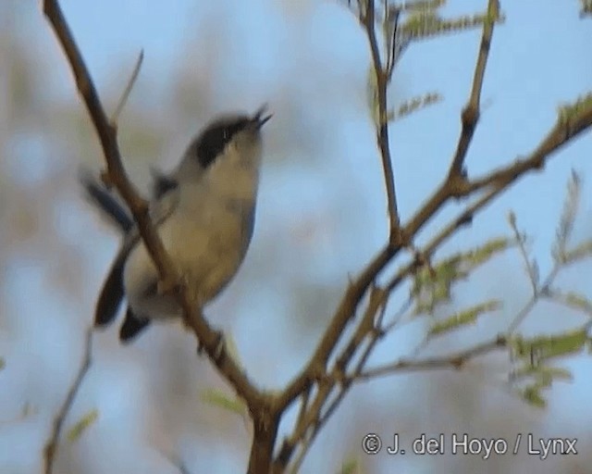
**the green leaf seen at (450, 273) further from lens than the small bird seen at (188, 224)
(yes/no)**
no

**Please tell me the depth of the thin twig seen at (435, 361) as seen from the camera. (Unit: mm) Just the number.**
443

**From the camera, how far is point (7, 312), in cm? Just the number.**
77.8

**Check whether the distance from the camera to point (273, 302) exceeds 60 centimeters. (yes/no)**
yes

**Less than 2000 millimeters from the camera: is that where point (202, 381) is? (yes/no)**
yes

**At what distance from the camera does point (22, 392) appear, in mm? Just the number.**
744

